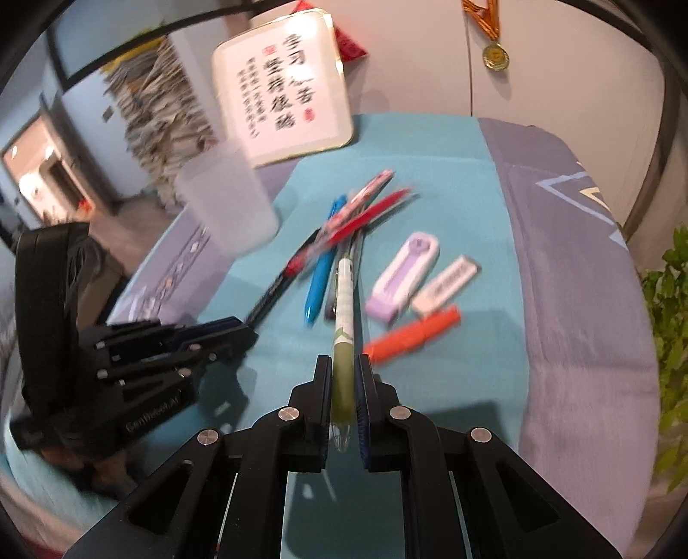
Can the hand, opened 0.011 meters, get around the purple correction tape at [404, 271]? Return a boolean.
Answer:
False
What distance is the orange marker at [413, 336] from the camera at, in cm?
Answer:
15.3 centimeters.
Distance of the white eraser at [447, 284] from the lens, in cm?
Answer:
16.8 centimeters, roughly.
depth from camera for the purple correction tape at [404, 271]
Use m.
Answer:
0.177 meters from the camera.
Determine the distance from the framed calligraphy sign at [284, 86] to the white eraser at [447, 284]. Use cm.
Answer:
~34.6 centimeters
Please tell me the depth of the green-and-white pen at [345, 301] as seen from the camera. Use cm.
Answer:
Looks like 15.8 centimeters.
